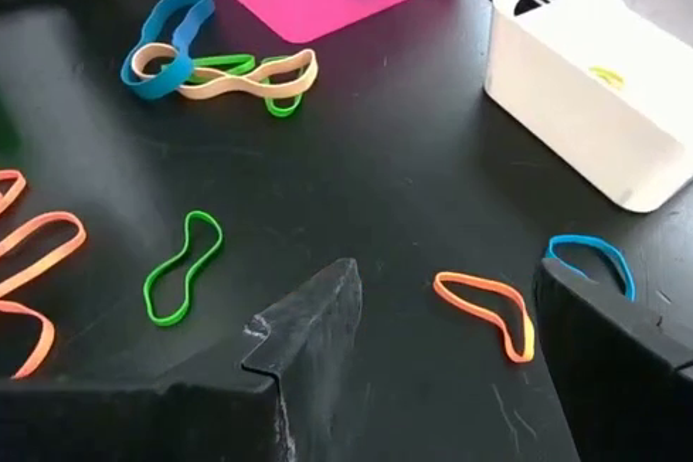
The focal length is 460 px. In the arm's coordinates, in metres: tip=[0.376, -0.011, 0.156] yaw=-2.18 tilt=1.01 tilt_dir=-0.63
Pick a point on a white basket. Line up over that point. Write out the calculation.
White basket: pixel (641, 131)
Going straight down, the gripper lands at: (419, 428)
Gap right in the picture ≈ 0.136 m
Gap up in the picture ≈ 0.158 m
Picture right, in the arm's axes = (cos(yaw), sin(yaw)) = (cos(-2.18), sin(-2.18)) = (-0.572, -0.820)
Picture up, in the arm's axes = (-sin(yaw), cos(yaw)) = (0.820, -0.572)
Move = gap right × picture right + gap up × picture up = 0.136 × (-0.572, -0.820) + 0.158 × (0.820, -0.572) = (0.052, -0.202) m
Target = tip + move = (0.376, -0.011) + (0.052, -0.202) = (0.428, -0.213) m
Distance to move = √(0.052² + (-0.202)²) = 0.209 m
Lined up before moving (within 0.02 m)? 0.209 ≥ 0.02, so no
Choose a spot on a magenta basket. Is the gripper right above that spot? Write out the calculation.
Magenta basket: pixel (306, 3)
Going straight down, the gripper lands at: (419, 428)
Gap right in the picture ≈ -0.097 m
Gap up in the picture ≈ 0.319 m
Picture right, in the arm's axes = (cos(yaw), sin(yaw)) = (cos(-2.18), sin(-2.18)) = (-0.572, -0.820)
Picture up, in the arm's axes = (-sin(yaw), cos(yaw)) = (0.820, -0.572)
Move = gap right × picture right + gap up × picture up = -0.097 × (-0.572, -0.820) + 0.319 × (0.820, -0.572) = (0.317, -0.103) m
Target = tip + move = (0.376, -0.011) + (0.317, -0.103) = (0.693, -0.114) m
Distance to move = √(0.317² + (-0.103)²) = 0.333 m
Lined up (within 0.02 m)? 0.333 ≥ 0.02, so no
